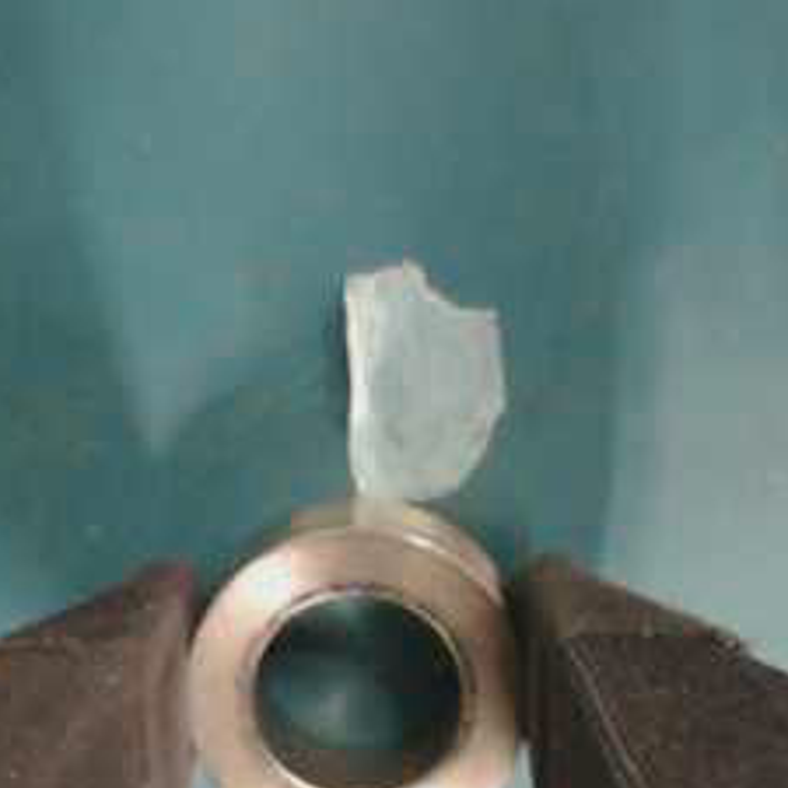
What's the minimum gripper opening that fits around the small pale blue scrap? Reply in plain English.
The real width of the small pale blue scrap is roughly 1 cm.

Judging from the image, how far is the small pale blue scrap at pixel (x=418, y=379) from the washer at pixel (x=358, y=684)? Reply in plain English.
Measured point to point, the small pale blue scrap and the washer are 3 cm apart.

